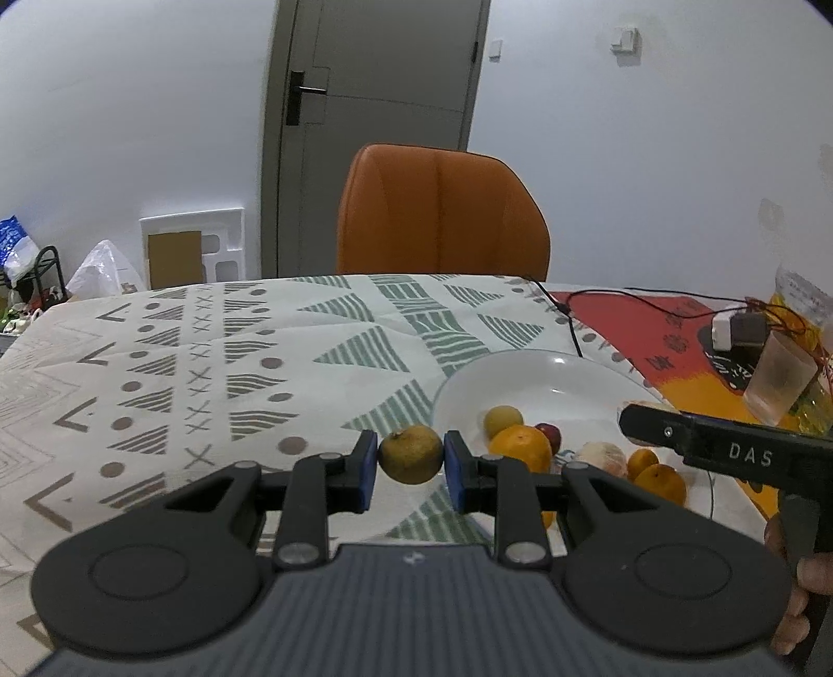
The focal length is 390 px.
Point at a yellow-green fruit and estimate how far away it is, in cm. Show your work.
Pixel: (412, 452)
Edges: (402, 431), (420, 483)
Span in pixels = √((420 - 402)² + (483 - 431)²) = 55 px
True span ≈ 2.0 cm
Distance from the camera = focal length × true span / span in pixels = 390 × 2.0 / 55 = 14.2 cm
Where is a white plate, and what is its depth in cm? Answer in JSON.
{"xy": [573, 393], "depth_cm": 29.1}
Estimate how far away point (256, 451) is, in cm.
22.2
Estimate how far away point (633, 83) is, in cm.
72.5
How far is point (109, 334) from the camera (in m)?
0.300
